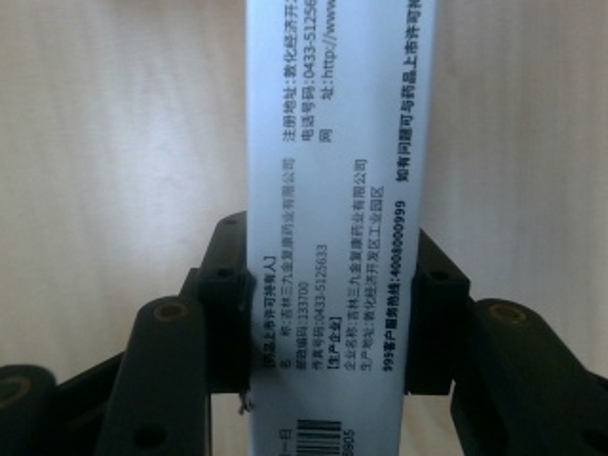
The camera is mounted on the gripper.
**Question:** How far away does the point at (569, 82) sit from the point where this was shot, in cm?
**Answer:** Approx. 18.3 centimetres

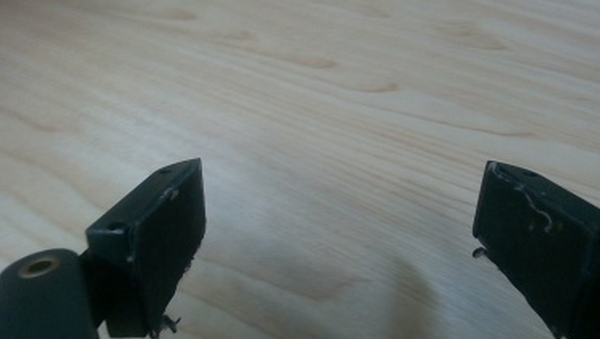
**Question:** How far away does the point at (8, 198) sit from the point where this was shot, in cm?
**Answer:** Approx. 12.5 centimetres

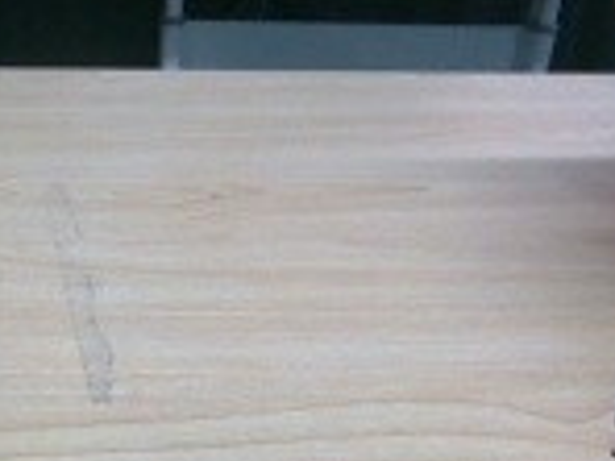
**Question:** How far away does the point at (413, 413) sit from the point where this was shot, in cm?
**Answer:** Approx. 25.9 centimetres

